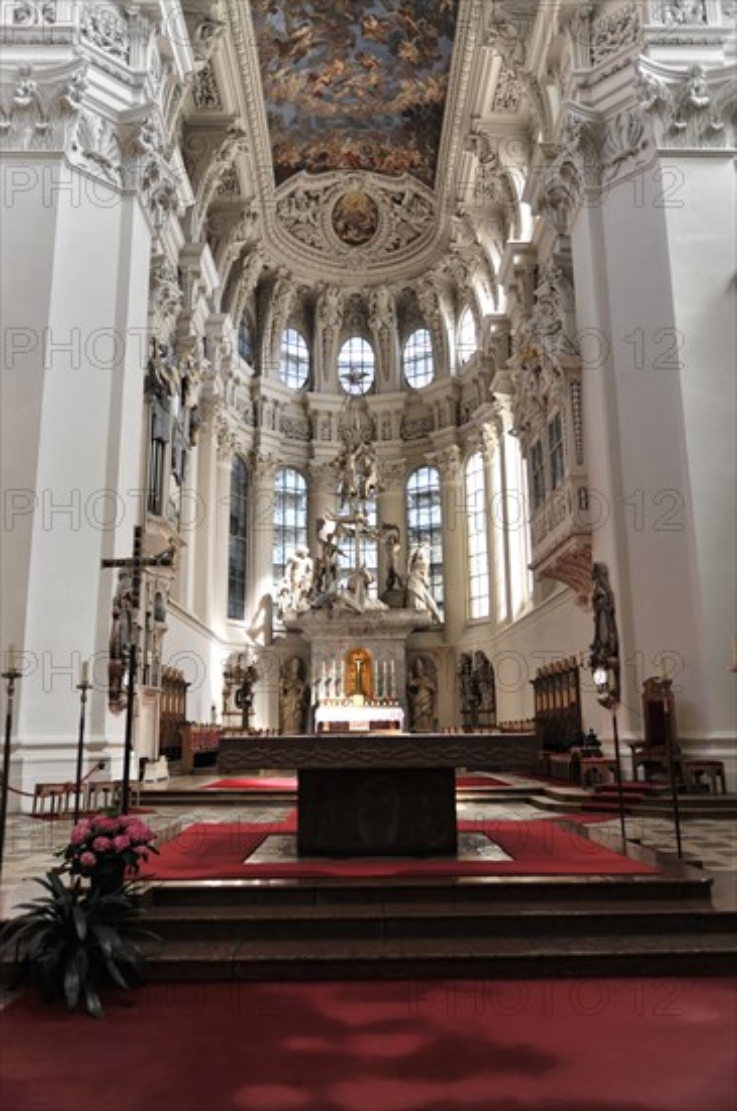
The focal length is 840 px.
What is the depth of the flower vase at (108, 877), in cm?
480.5
